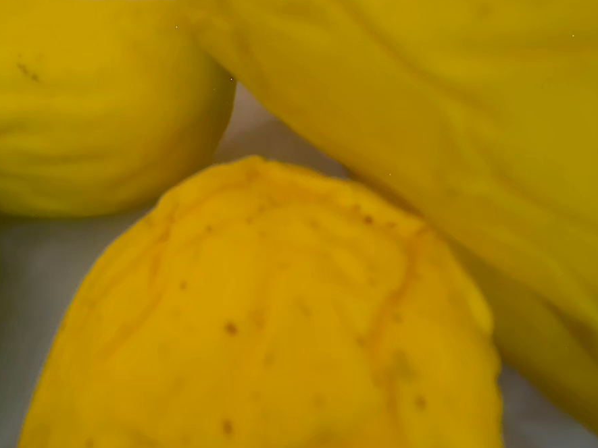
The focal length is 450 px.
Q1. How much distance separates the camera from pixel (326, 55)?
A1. Roughly 0.059 m from the viewpoint.

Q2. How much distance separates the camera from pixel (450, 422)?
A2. Roughly 0.062 m from the viewpoint.

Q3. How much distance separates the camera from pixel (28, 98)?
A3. Roughly 0.078 m from the viewpoint.

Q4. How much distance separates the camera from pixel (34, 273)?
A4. Roughly 0.115 m from the viewpoint.

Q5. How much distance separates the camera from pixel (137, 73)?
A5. Roughly 0.084 m from the viewpoint.

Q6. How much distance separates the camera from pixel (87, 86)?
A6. Roughly 0.081 m from the viewpoint.

